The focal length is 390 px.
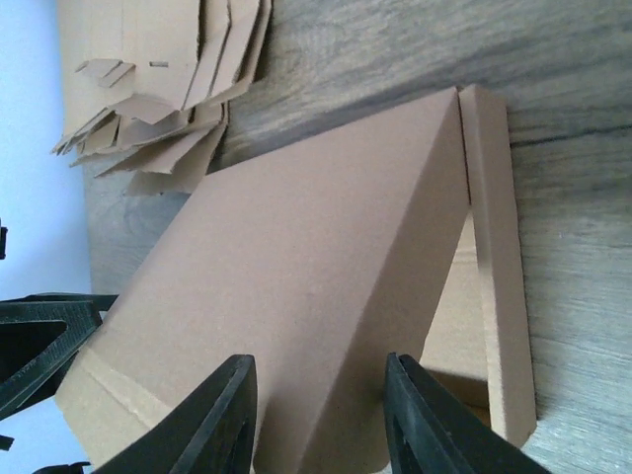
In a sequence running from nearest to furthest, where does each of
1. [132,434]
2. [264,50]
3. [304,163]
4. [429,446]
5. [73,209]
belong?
1. [429,446]
2. [132,434]
3. [304,163]
4. [264,50]
5. [73,209]

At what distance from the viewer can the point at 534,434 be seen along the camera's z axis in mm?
154

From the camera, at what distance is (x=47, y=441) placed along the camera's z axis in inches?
26.78

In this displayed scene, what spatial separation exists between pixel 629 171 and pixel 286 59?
0.642 ft

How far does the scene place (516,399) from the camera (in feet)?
0.46

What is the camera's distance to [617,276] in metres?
0.13

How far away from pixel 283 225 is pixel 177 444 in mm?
102

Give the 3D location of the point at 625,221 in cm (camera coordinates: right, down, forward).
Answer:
(10.5, -0.5, 12.8)

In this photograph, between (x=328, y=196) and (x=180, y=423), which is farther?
(x=328, y=196)

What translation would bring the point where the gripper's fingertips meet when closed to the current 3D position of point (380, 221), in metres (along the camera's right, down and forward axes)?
(0.018, -0.039, 0.020)

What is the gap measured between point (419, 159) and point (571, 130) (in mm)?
63

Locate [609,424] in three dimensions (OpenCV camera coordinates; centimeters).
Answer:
(10.5, 6.6, 13.5)

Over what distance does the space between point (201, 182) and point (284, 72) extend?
96 millimetres

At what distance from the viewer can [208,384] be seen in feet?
0.25

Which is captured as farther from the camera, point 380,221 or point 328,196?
point 328,196

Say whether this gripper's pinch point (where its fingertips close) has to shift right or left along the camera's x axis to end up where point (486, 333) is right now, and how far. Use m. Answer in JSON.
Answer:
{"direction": "right", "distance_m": 0.060}

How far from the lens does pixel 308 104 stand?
0.775 feet

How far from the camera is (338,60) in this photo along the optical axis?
0.709 feet

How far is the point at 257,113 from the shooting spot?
0.28m

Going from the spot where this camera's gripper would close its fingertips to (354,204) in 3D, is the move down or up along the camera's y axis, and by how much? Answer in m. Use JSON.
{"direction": "up", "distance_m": 0.045}

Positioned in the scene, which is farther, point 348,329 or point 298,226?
point 298,226

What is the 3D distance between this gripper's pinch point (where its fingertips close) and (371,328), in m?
0.02

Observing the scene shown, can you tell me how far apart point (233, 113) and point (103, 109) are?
30.3cm

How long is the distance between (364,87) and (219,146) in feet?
0.50

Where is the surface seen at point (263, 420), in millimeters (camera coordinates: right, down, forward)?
(-12, 44, 93)

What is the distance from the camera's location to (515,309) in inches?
5.68

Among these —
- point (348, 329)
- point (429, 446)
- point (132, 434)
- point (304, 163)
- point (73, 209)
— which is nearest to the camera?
point (429, 446)
